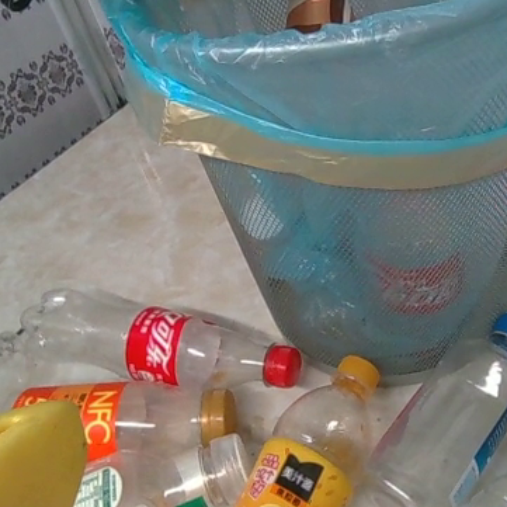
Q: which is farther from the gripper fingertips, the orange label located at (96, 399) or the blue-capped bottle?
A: orange label
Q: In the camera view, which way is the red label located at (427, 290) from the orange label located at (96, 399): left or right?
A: right
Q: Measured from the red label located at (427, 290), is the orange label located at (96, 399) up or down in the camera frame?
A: down
